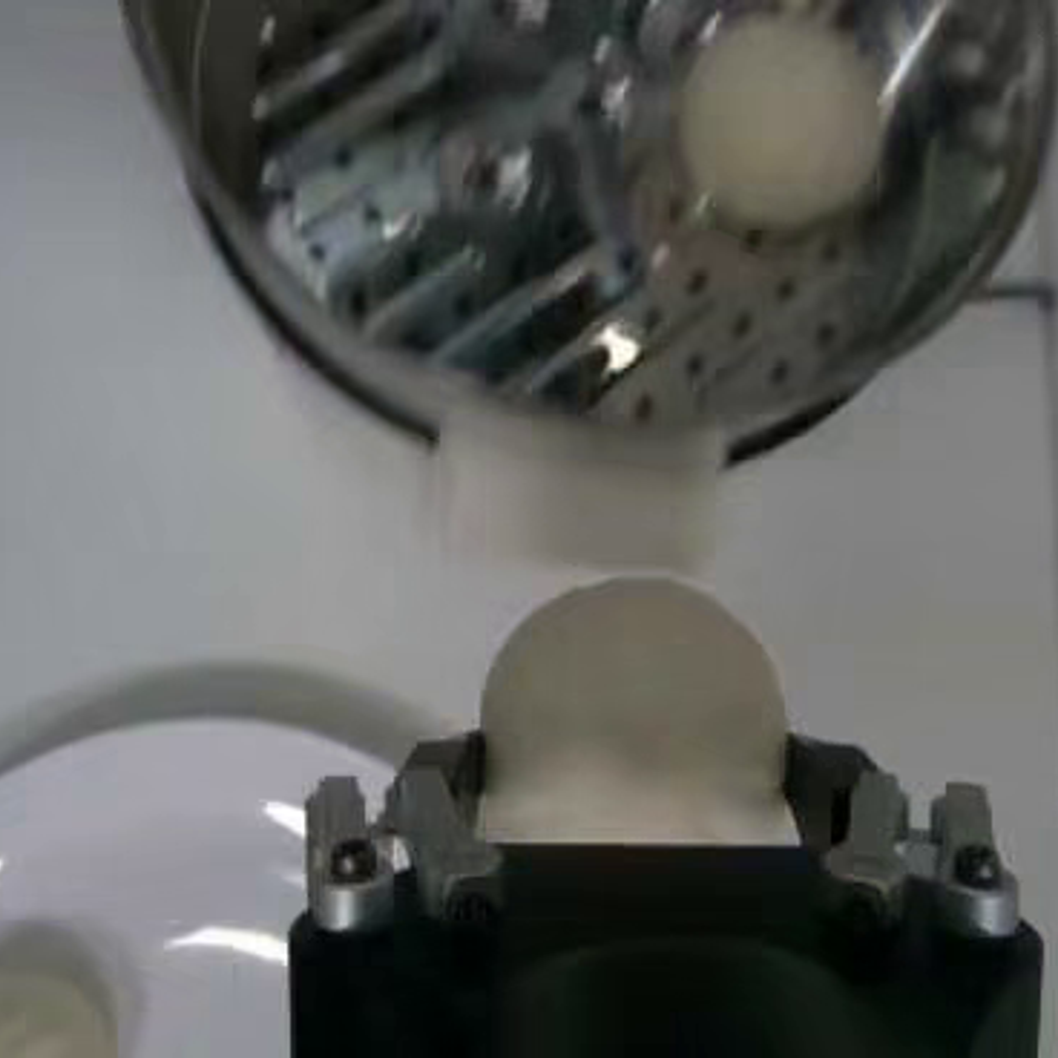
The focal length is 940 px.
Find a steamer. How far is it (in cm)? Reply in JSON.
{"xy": [521, 217], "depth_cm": 34.5}
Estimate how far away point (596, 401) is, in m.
0.340
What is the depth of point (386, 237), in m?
0.336
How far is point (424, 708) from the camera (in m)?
0.450
